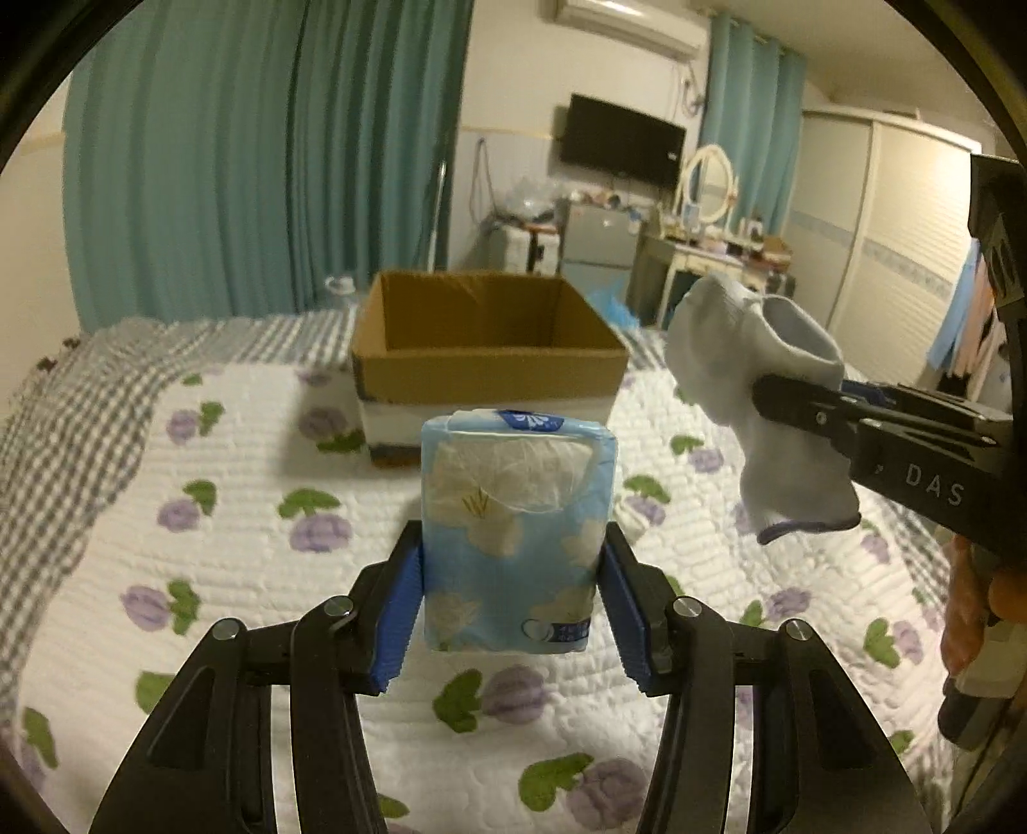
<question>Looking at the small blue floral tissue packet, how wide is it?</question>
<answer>5 cm</answer>
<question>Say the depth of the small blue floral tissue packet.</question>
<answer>10 cm</answer>
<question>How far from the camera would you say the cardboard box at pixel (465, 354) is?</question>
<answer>27 cm</answer>
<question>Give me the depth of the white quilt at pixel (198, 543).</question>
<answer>23 cm</answer>
